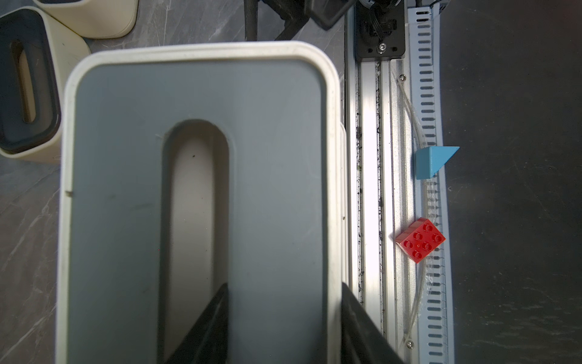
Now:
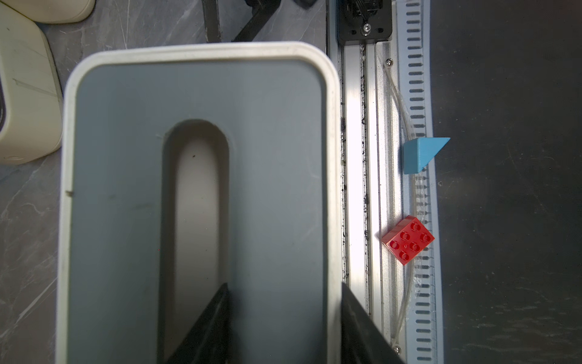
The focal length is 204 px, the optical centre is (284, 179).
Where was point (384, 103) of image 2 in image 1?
[398, 114]
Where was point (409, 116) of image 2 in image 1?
[421, 127]
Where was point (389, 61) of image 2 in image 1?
[402, 76]
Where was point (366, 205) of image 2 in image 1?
[381, 207]
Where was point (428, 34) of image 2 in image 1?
[438, 52]
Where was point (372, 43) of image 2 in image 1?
[387, 60]
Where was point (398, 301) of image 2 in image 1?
[411, 298]
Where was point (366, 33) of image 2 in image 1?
[382, 51]
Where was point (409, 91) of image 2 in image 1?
[421, 104]
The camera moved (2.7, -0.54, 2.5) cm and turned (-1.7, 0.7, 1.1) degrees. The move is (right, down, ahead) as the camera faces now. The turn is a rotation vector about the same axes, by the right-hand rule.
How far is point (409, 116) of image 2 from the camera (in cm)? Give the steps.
Match in image 1: (421, 127)
Lens distortion: small
Without the rotation = (421, 127) rotated by (1.7, -0.7, -1.1) degrees = (417, 118)
Parallax in x = 417 − 409 = 8 px, too small to triangulate
Estimated depth ≈ 27.0 cm
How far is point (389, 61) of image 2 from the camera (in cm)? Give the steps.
Match in image 1: (402, 76)
Lens distortion: small, but non-square pixels can throw off triangulation
Estimated depth ≈ 27.1 cm
